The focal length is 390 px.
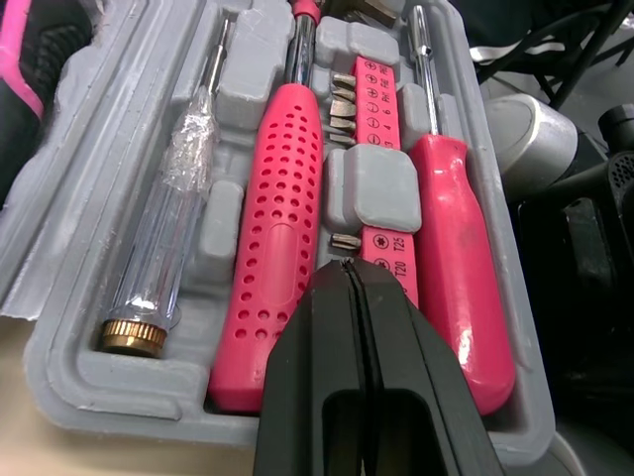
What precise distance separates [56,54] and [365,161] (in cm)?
9.4

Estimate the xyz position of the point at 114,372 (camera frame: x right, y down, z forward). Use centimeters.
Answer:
(-3.9, 2.6, 7.6)

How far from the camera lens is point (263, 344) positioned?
0.277 ft

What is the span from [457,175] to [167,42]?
0.099m

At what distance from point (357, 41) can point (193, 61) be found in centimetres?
6.2

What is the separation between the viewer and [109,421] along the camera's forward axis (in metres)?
0.071

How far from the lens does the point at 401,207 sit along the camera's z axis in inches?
4.31

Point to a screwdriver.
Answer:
[450, 247]

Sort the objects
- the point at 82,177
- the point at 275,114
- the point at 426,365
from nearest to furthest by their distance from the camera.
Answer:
1. the point at 426,365
2. the point at 82,177
3. the point at 275,114

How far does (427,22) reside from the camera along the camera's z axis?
17.3 centimetres

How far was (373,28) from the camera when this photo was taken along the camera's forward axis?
156 mm

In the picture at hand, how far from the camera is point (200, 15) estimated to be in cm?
13.5

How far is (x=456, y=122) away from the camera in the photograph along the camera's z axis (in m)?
0.140

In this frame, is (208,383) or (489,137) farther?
(489,137)

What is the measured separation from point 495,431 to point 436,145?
83 millimetres

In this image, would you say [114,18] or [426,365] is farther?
[114,18]

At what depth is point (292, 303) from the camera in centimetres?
9.1

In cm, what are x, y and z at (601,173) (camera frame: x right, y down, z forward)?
(12.6, -2.9, 17.0)
